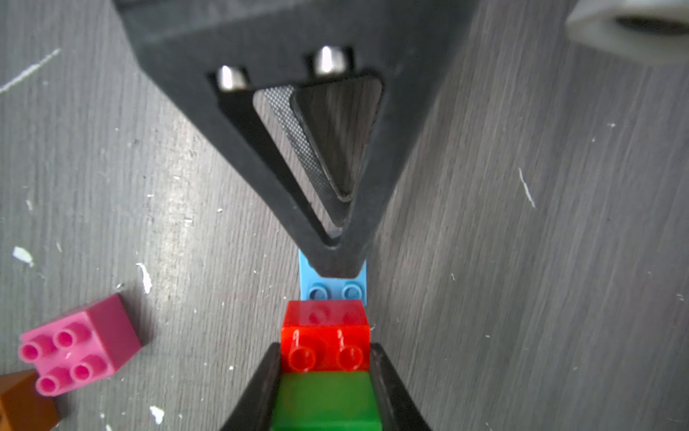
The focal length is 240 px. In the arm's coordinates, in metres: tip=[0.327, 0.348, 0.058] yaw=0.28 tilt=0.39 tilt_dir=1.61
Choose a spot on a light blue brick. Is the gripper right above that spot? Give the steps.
Light blue brick: pixel (317, 288)
Where the gripper would land: (336, 354)
Offset right in the picture ≈ -0.008 m
Offset up in the picture ≈ 0.019 m
Picture right, in the arm's axes = (cos(yaw), sin(yaw)) = (cos(0.28), sin(0.28)) = (0.961, 0.276)
Picture up, in the arm's axes = (-sin(yaw), cos(yaw)) = (-0.276, 0.961)
Move = offset right × picture right + offset up × picture up = -0.008 × (0.961, 0.276) + 0.019 × (-0.276, 0.961) = (-0.013, 0.016) m
Target = tip + move = (0.327, 0.348) + (-0.013, 0.016) = (0.314, 0.364) m
Distance to move = √((-0.013)² + 0.016²) = 0.021 m
Lined up (within 0.02 m)? 0.021 ≥ 0.02, so no
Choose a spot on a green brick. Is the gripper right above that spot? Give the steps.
Green brick: pixel (326, 400)
Where the gripper would land: (336, 354)
Offset right in the picture ≈ -0.005 m
Offset up in the picture ≈ 0.000 m
Picture right, in the arm's axes = (cos(yaw), sin(yaw)) = (cos(0.28), sin(0.28)) = (0.961, 0.276)
Picture up, in the arm's axes = (-sin(yaw), cos(yaw)) = (-0.276, 0.961)
Move = offset right × picture right + offset up × picture up = -0.005 × (0.961, 0.276) + 0.000 × (-0.276, 0.961) = (-0.005, -0.001) m
Target = tip + move = (0.327, 0.348) + (-0.005, -0.001) = (0.322, 0.347) m
Distance to move = √((-0.005)² + (-0.001)²) = 0.005 m
Lined up (within 0.02 m)? 0.005 < 0.02, so yes
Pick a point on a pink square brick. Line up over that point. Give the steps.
Pink square brick: pixel (82, 346)
Where the gripper would land: (336, 354)
Offset right in the picture ≈ -0.115 m
Offset up in the picture ≈ -0.006 m, after correcting for the viewing angle (in raw pixels, the point is above the landing spot)
Picture right, in the arm's axes = (cos(yaw), sin(yaw)) = (cos(0.28), sin(0.28)) = (0.961, 0.276)
Picture up, in the arm's axes = (-sin(yaw), cos(yaw)) = (-0.276, 0.961)
Move = offset right × picture right + offset up × picture up = -0.115 × (0.961, 0.276) + (-0.006) × (-0.276, 0.961) = (-0.109, -0.038) m
Target = tip + move = (0.327, 0.348) + (-0.109, -0.038) = (0.218, 0.310) m
Distance to move = √((-0.109)² + (-0.038)²) = 0.115 m
Lined up already (within 0.02 m)? 0.115 ≥ 0.02, so no
